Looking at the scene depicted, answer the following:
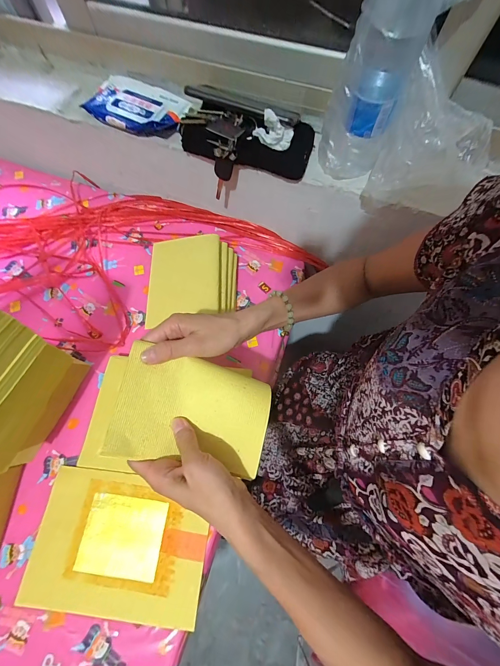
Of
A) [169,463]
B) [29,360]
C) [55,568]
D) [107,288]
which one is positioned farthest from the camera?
[107,288]

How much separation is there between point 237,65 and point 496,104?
1.203ft

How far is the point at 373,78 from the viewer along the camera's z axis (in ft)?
1.029

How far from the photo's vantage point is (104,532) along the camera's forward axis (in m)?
0.367

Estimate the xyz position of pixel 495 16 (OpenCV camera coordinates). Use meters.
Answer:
(0.271, -0.350, 0.299)

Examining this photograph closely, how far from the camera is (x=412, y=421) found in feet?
0.760

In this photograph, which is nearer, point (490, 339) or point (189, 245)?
point (490, 339)

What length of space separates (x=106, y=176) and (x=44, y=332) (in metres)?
0.354

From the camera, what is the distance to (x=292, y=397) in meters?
0.507

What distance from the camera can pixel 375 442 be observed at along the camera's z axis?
0.891 feet

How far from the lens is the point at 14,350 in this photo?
0.945ft

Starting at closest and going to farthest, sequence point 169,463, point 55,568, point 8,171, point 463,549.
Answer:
point 463,549, point 169,463, point 55,568, point 8,171

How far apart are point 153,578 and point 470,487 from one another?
0.386 meters

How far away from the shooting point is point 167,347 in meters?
0.283

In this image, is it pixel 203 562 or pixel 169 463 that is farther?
pixel 203 562

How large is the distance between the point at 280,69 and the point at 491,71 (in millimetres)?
270

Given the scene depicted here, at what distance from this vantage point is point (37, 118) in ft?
1.654

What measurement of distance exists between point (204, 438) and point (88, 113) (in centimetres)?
56.2

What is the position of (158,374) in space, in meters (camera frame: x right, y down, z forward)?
(-0.098, 0.045, 0.291)

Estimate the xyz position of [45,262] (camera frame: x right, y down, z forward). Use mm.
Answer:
(-391, -134, 518)

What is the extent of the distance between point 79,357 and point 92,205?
0.342 m

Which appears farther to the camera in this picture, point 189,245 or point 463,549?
point 189,245

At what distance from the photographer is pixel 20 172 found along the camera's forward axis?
1.967 ft
